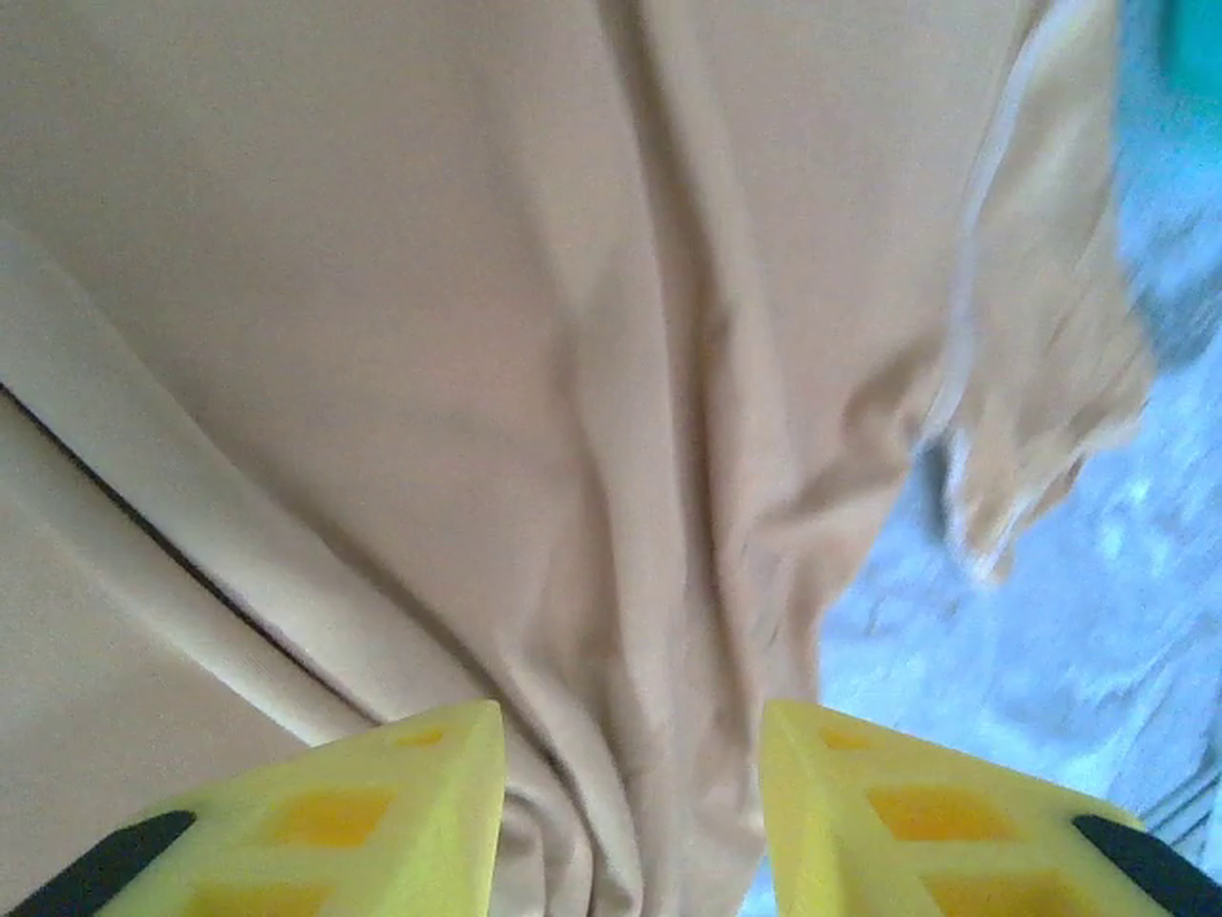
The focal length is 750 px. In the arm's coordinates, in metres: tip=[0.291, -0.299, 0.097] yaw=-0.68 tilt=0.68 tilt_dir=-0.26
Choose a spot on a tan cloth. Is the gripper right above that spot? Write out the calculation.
Tan cloth: at (524, 342)
Spot straight below the gripper: (403, 569)
Offset right in the image ≈ 0.029 m
Offset up in the image ≈ 0.047 m
Image right, in the arm's axes = (cos(yaw), sin(yaw)) = (cos(-0.68), sin(-0.68)) = (0.778, -0.629)
Image up, in the arm's axes = (-sin(yaw), cos(yaw)) = (0.629, 0.778)
Move = offset right * image right + offset up * image up = 0.029 * (0.778, -0.629) + 0.047 * (0.629, 0.778) = (0.052, 0.018) m
Goal = tip + move = (0.291, -0.299) + (0.052, 0.018) = (0.343, -0.281) m
Length of the move = sqrt(0.052^2 + 0.018^2) = 0.055 m
Lined up (within 0.02 m)? 0.055 >= 0.02, so no
